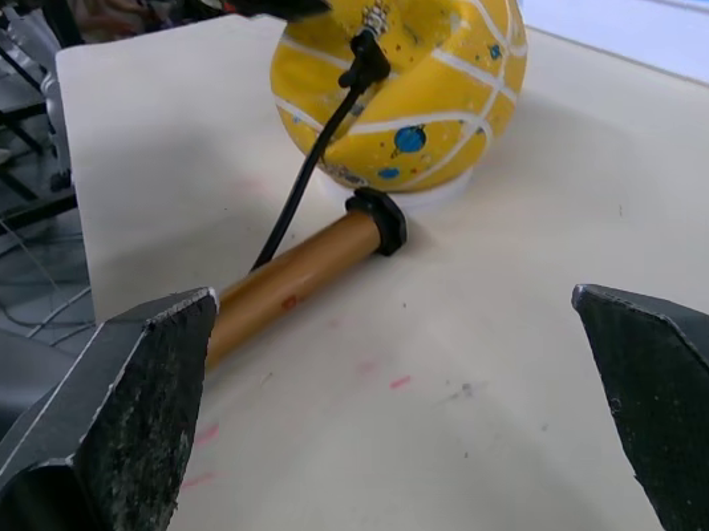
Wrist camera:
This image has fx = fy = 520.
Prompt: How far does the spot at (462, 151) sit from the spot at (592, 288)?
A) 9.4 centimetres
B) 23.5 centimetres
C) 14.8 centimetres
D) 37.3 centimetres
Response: B

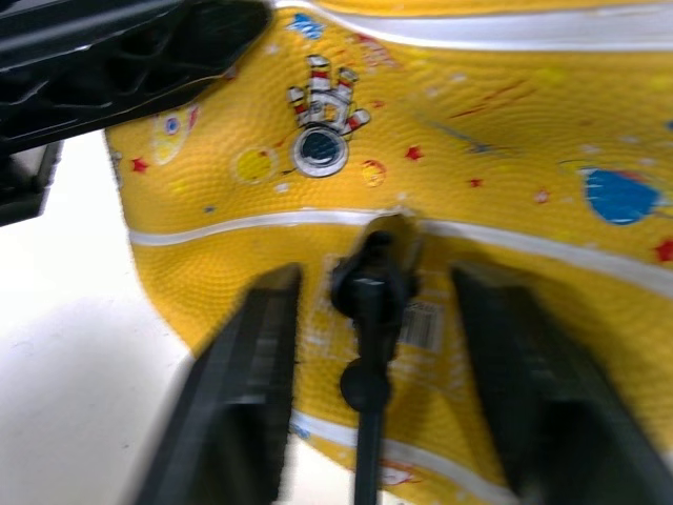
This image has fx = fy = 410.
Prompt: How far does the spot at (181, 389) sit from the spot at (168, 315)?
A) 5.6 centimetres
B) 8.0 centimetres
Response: B

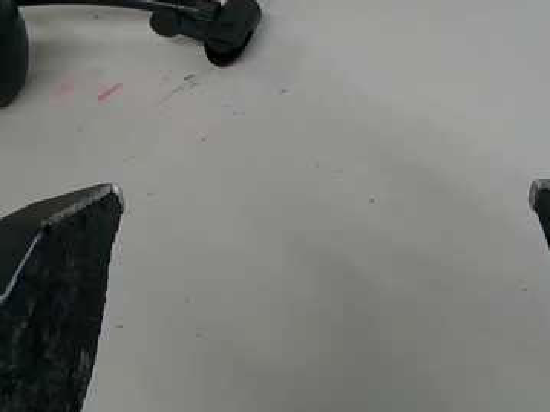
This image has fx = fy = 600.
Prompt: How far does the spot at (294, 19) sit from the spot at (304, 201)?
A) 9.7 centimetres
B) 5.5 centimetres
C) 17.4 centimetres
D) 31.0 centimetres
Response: A

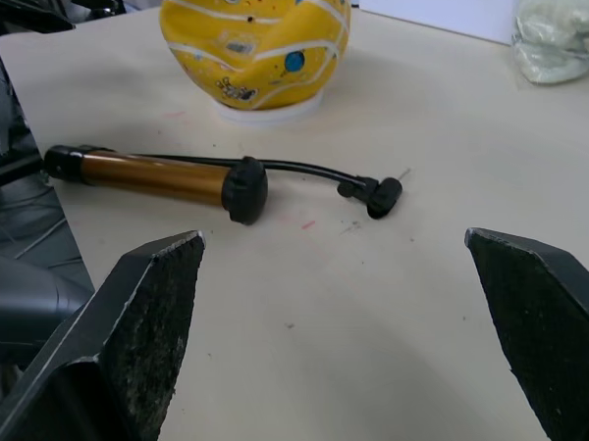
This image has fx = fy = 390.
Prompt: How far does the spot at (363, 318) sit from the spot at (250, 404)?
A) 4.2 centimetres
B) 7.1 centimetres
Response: B

